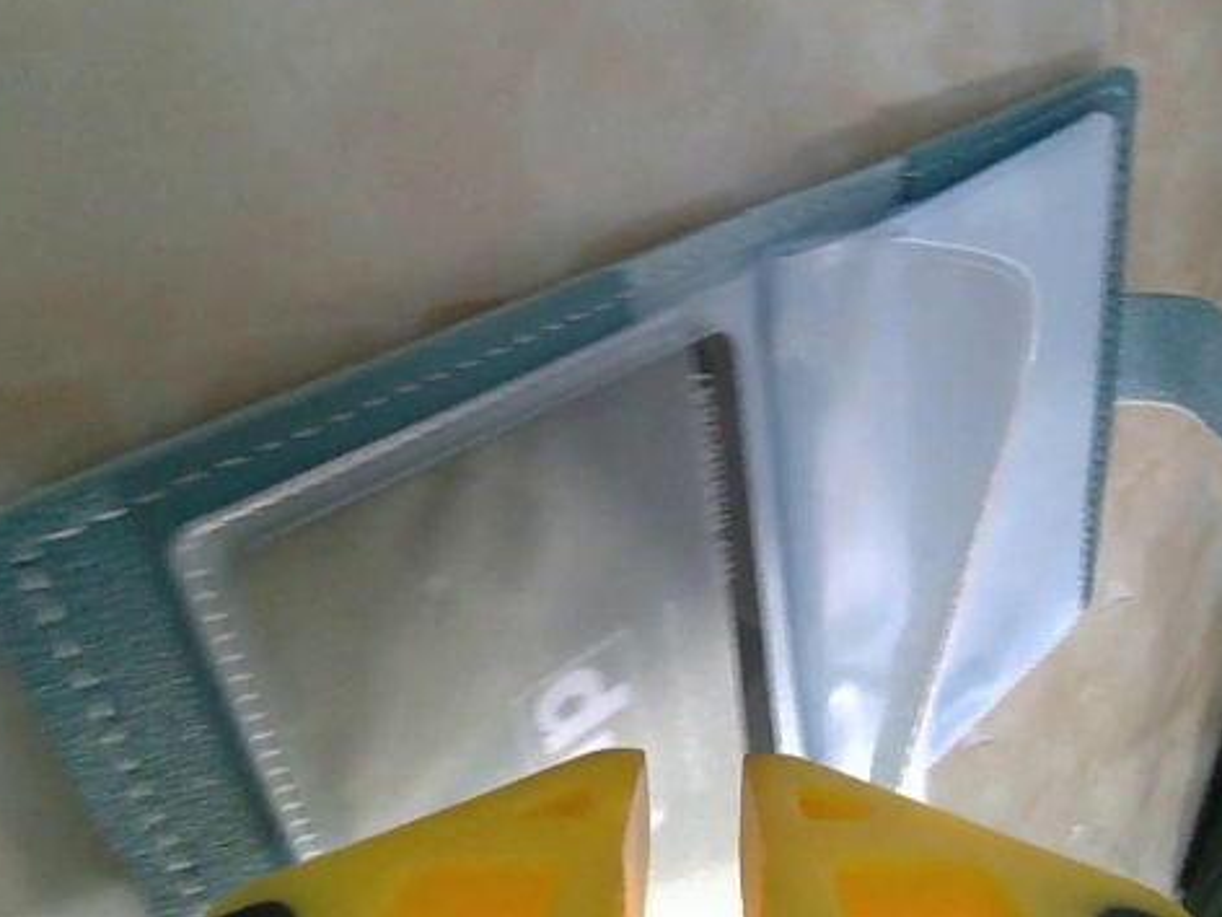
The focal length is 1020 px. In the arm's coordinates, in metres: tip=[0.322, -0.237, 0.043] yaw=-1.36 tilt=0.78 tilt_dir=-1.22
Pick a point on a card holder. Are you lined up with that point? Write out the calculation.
Card holder: pixel (524, 578)
Spot straight below the gripper: (560, 706)
Error right in the picture ≈ -0.004 m
Error up in the picture ≈ 0.016 m
Picture right, in the arm's axes = (cos(yaw), sin(yaw)) = (cos(-1.36), sin(-1.36)) = (0.209, -0.978)
Picture up, in the arm's axes = (-sin(yaw), cos(yaw)) = (0.978, 0.209)
Move = error right · picture right + error up · picture up = -0.004 · (0.209, -0.978) + 0.016 · (0.978, 0.209) = (0.015, 0.007) m
Goal = tip + move = (0.322, -0.237) + (0.015, 0.007) = (0.337, -0.230) m
Length of the move = √(0.015² + 0.007²) = 0.017 m
Lined up (within 0.02 m)? 0.017 < 0.02, so yes
